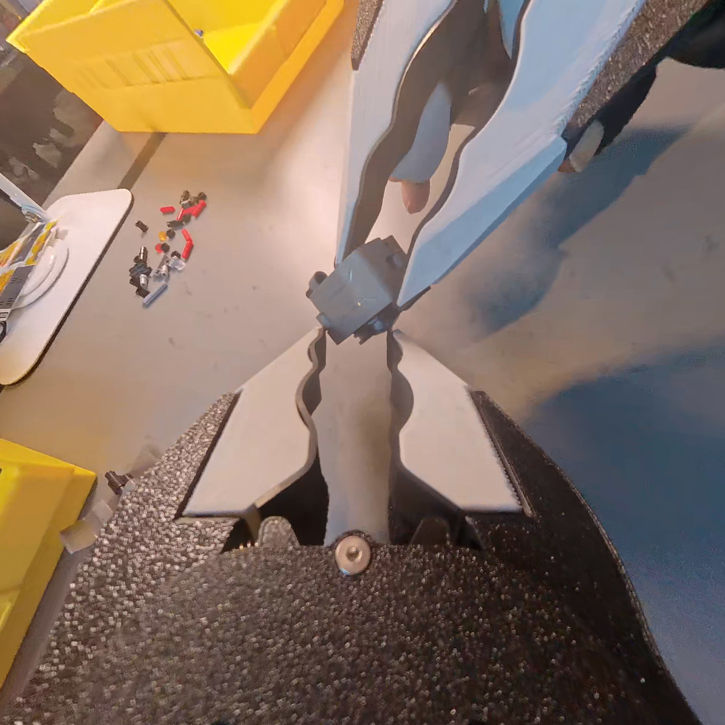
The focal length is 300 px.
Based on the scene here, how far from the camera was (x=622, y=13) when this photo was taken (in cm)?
7.0

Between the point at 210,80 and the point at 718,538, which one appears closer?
the point at 718,538

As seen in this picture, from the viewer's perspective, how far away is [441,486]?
2.67 inches

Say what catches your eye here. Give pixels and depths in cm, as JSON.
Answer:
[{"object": "block", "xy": [349, 290], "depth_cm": 12.0}]

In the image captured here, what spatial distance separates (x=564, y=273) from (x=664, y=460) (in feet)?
0.302

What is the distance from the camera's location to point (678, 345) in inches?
5.06

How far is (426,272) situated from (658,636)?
0.476 ft

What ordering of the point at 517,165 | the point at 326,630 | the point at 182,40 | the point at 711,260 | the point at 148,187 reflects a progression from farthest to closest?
the point at 148,187 → the point at 182,40 → the point at 711,260 → the point at 517,165 → the point at 326,630

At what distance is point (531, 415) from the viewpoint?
0.137 m

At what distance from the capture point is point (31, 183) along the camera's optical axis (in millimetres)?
1739

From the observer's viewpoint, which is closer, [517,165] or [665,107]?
[517,165]

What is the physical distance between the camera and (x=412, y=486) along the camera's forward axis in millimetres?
71

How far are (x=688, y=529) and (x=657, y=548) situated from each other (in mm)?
13

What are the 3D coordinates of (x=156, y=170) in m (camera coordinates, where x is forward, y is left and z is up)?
(0.335, 0.227, 0.211)

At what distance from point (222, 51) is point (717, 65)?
0.487 meters

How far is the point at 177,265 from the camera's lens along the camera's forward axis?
257 millimetres

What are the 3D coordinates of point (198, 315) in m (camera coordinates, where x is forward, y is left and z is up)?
(0.231, 0.124, 0.035)

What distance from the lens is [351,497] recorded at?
0.490 ft
